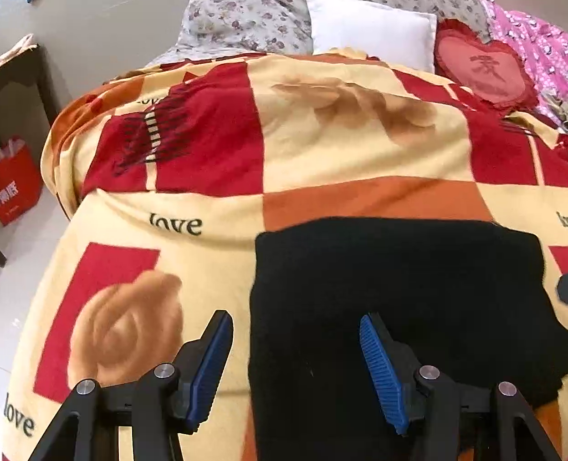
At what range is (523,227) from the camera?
24.4 cm

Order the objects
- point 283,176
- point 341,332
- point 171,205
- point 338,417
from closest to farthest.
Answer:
point 338,417
point 341,332
point 171,205
point 283,176

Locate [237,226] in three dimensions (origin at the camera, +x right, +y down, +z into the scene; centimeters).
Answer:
(-3.9, -0.3, 23.0)

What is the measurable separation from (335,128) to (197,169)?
0.156 metres

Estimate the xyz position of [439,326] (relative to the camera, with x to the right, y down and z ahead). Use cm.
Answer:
(8.7, 5.3, 13.3)

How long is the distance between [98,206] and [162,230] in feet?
0.359

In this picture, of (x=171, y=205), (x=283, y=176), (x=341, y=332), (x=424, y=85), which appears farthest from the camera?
(x=424, y=85)

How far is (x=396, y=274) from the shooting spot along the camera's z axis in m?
0.149

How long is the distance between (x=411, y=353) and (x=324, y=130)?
25.9 cm

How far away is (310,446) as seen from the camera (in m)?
0.104

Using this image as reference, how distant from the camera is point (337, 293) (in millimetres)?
146

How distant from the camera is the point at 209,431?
13.5cm

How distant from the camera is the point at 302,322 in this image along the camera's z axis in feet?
0.458

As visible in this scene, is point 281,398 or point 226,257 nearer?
point 281,398

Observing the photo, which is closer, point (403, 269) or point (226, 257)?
point (403, 269)

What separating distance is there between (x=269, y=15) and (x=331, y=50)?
26.0 centimetres

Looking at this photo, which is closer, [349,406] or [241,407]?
[349,406]

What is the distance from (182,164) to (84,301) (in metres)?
0.176

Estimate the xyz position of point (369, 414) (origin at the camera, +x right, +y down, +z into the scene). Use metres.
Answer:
(0.041, 0.088, 0.110)

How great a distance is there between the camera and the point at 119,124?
0.294 meters

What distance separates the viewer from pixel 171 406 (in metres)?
0.062

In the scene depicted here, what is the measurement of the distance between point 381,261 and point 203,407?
0.122 metres

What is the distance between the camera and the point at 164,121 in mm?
294
